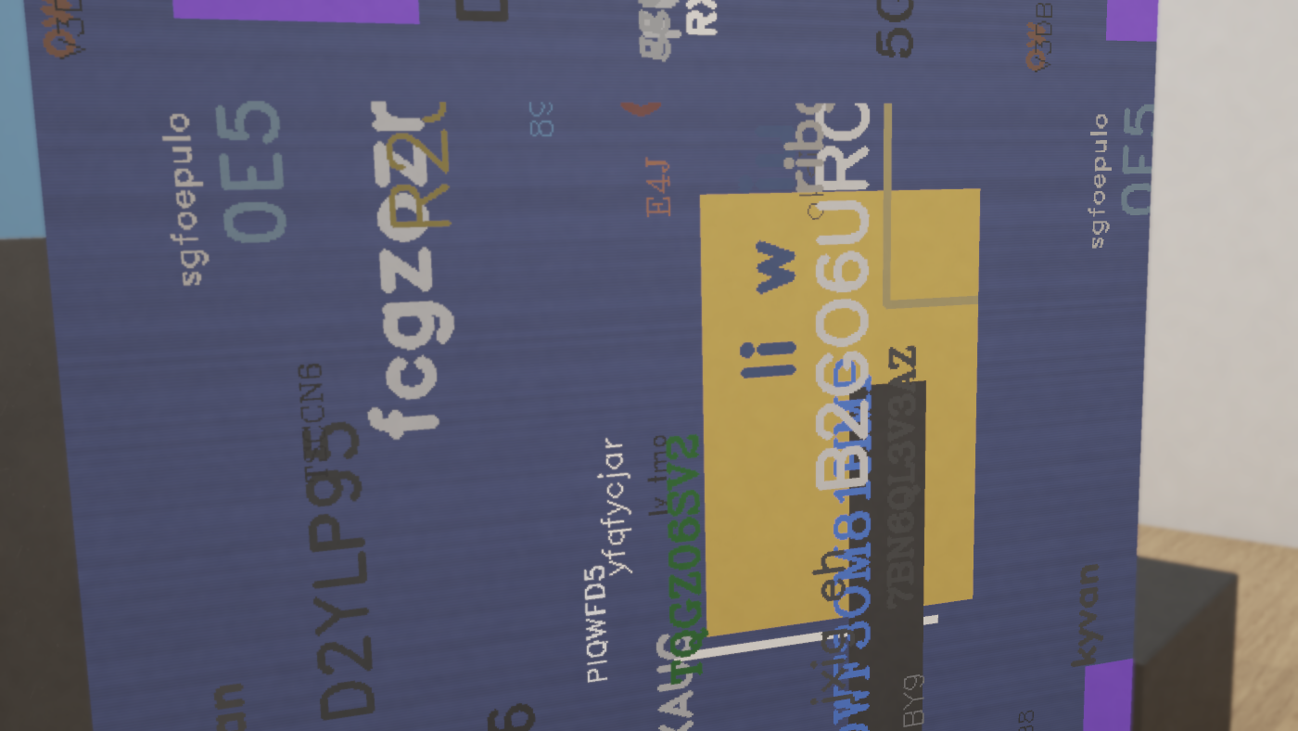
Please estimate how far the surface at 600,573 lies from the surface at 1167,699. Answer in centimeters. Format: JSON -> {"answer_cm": 152.5}
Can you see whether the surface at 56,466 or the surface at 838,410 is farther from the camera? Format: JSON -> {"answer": "surface at 56,466"}
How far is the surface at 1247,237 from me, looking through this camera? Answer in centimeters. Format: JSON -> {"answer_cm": 278.3}
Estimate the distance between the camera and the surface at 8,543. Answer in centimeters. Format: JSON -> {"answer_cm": 56.7}
